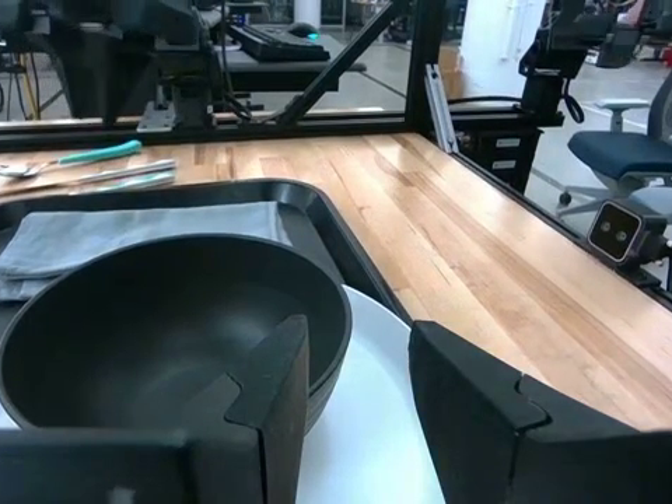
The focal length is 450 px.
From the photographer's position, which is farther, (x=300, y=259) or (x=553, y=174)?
(x=553, y=174)

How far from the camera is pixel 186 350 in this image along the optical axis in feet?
0.880

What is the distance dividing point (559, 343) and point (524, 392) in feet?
0.941

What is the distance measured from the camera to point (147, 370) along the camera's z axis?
0.837 feet

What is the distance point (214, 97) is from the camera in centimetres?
69.0

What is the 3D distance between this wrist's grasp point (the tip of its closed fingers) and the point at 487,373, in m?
0.039

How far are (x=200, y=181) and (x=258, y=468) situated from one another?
0.529 meters

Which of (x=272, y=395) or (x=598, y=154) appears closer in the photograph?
(x=272, y=395)

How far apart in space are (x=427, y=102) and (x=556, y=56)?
0.718ft

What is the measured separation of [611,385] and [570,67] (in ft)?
2.037

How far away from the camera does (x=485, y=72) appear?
354.5 cm

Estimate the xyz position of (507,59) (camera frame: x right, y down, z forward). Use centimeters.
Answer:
(134.4, -151.2, 360.6)

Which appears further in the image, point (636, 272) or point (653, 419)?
point (636, 272)

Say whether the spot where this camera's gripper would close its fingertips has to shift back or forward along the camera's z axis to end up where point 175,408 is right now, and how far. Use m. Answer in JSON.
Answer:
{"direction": "forward", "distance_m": 0.132}

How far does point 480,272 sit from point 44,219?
1.354ft

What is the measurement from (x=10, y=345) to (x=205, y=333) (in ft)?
0.344

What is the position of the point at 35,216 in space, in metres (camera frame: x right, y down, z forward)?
(-0.296, -0.035, 0.432)

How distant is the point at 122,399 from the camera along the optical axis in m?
0.238

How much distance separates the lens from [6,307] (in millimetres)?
342

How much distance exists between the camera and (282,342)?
0.090m

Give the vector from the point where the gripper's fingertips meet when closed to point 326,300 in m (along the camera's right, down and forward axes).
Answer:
(-0.011, 0.005, 0.129)

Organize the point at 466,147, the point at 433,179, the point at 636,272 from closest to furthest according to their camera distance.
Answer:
the point at 636,272
the point at 433,179
the point at 466,147

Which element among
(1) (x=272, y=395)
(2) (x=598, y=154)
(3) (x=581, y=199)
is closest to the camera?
(1) (x=272, y=395)

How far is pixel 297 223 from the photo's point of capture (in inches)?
18.67

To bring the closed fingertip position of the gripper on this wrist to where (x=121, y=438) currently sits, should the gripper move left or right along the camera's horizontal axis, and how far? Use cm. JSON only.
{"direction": "left", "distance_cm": 2.2}

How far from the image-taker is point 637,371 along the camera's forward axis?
303 mm

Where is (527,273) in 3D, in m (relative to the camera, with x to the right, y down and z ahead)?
(0.166, 0.019, 0.399)
